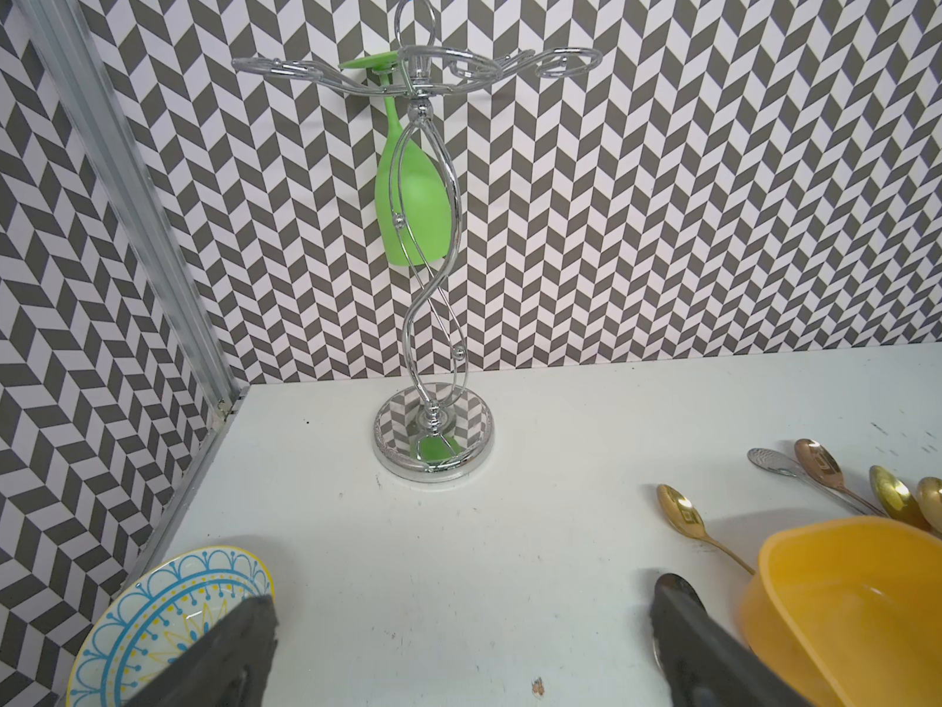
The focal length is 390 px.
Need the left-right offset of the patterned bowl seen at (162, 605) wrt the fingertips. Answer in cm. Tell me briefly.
Close to 21.3 cm left.

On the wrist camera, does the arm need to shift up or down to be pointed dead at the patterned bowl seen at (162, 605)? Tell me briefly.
Move down in the image.

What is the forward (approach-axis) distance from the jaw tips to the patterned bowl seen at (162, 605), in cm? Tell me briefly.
Still 13.2 cm.

